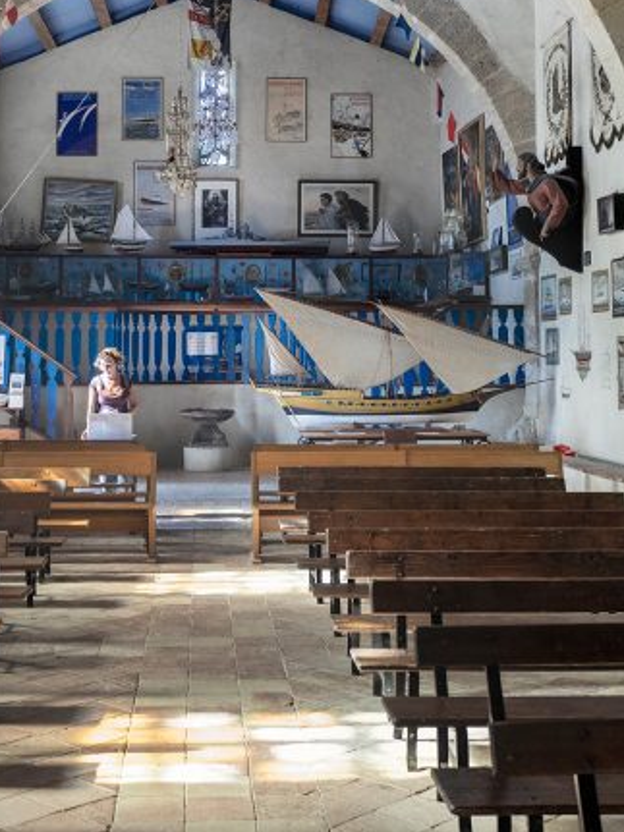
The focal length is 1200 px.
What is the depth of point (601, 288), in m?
9.664
